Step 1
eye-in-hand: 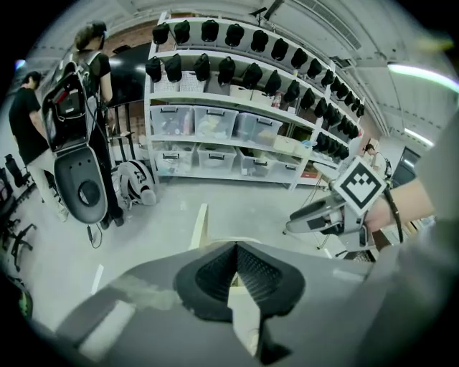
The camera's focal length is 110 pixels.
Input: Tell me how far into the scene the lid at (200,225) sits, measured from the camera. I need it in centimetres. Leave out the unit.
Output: 21.6
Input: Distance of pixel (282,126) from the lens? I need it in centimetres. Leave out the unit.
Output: 157.6
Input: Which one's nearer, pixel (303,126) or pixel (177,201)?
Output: pixel (177,201)
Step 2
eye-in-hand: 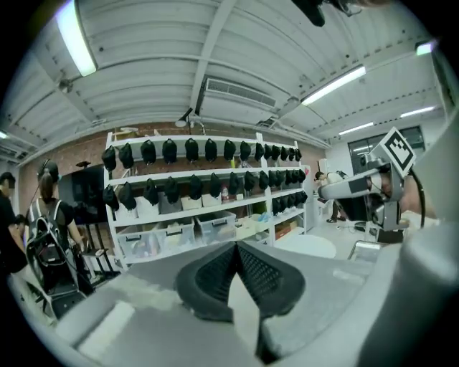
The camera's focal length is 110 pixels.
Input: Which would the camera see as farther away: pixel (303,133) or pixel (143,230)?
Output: pixel (303,133)
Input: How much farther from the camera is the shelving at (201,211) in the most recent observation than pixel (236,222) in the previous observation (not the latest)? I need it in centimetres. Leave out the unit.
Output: 16.3
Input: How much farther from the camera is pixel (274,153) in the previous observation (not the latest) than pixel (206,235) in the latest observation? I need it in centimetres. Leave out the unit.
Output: 26.2
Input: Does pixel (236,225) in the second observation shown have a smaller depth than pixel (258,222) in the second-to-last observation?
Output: no
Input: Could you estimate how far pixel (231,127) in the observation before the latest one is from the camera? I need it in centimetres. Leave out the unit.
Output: 101.3
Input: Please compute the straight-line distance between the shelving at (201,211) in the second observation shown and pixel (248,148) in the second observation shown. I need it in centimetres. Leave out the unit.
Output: 95.2
